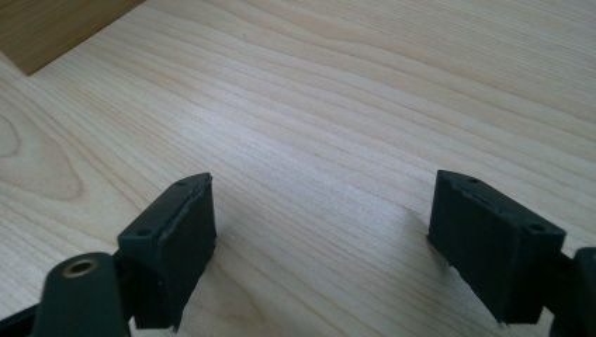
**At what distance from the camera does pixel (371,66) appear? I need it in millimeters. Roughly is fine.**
144

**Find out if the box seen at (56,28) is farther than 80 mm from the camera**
Yes

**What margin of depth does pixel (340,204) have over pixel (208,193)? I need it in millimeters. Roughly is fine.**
26

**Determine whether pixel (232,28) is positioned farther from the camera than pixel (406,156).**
Yes

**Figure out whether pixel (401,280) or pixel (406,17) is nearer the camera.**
pixel (401,280)

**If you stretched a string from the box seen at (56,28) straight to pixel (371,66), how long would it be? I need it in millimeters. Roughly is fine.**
148

